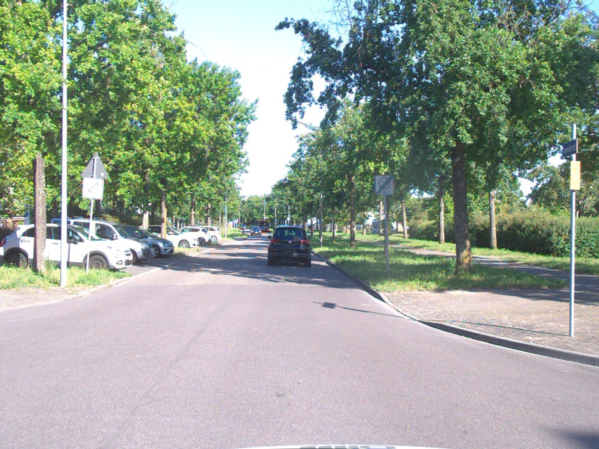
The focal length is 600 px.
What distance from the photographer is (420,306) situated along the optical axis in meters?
12.7

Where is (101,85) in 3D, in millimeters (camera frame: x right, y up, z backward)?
(-6596, 4411, -20350)

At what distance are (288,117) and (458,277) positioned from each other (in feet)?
23.5

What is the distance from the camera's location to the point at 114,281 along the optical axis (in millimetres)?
17635

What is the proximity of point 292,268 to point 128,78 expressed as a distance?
8.97m

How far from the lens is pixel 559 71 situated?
543 inches

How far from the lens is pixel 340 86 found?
1898 cm

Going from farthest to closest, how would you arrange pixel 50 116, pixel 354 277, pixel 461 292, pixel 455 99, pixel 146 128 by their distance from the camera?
pixel 146 128 → pixel 354 277 → pixel 50 116 → pixel 461 292 → pixel 455 99

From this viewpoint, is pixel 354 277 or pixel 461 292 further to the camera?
pixel 354 277

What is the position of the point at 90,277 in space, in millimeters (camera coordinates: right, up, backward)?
(-5761, -1400, -16861)

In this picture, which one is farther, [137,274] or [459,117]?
[137,274]

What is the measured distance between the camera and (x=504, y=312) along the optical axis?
11.4 m

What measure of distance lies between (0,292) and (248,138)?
65.1 ft

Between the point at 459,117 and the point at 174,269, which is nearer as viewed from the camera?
the point at 459,117

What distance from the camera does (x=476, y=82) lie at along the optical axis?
1351 centimetres

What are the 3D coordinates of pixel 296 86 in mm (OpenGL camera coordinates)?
(-99, 4093, -18739)

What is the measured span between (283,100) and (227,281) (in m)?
5.56

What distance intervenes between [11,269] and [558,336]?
15.3 meters

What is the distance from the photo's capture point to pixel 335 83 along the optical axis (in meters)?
19.4

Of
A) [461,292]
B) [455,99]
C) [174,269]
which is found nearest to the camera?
[455,99]

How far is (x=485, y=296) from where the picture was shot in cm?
1367

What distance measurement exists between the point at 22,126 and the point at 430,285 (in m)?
11.4

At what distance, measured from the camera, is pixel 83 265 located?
1995 cm
